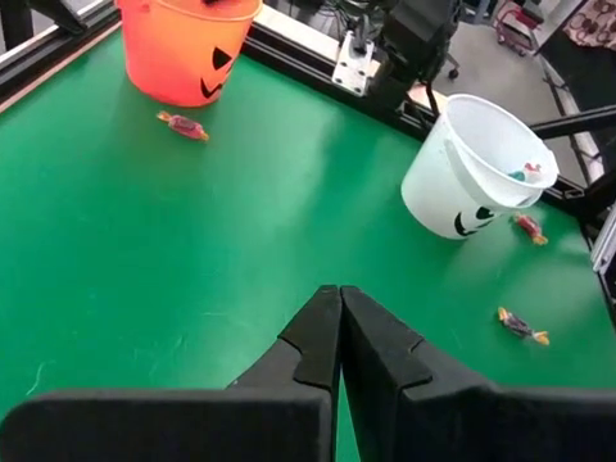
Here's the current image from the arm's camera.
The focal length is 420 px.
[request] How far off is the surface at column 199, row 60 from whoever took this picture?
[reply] 16.8 in
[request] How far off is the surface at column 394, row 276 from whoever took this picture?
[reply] 17.0 in
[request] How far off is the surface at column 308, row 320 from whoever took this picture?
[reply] 3.2 in
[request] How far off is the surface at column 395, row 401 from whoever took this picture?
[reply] 2.4 in
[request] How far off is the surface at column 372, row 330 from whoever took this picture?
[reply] 3.1 in
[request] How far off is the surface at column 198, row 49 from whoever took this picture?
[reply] 16.3 in
